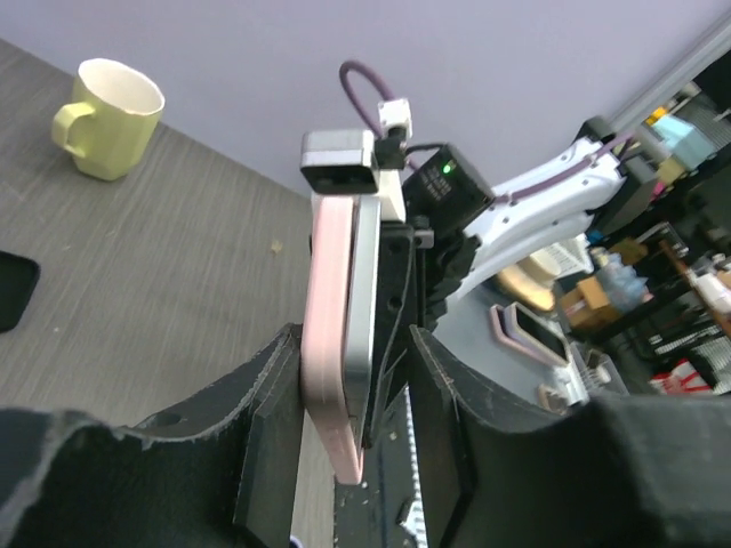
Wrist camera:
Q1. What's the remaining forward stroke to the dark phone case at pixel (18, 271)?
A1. 18.0 cm.

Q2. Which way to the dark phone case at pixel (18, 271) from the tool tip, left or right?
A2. Left.

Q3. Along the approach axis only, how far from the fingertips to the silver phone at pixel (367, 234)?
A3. 1.8 cm.

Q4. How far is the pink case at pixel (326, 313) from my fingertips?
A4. 2.4 cm.

